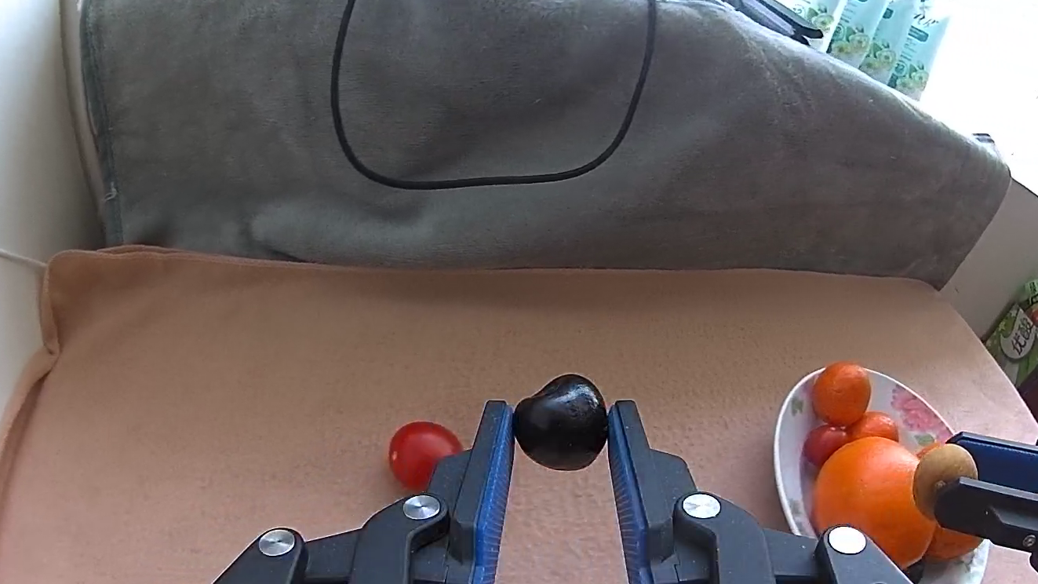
[request] If depth keying removed only the more distant of the red tomato at [420, 443] and the dark cherry at [559, 426], would the dark cherry at [559, 426] disappear from the picture?
[reply] No
[request] If a flash went off at the camera, which object would its light reach first, the dark cherry at [559, 426] or the red tomato at [420, 443]?
[reply] The dark cherry
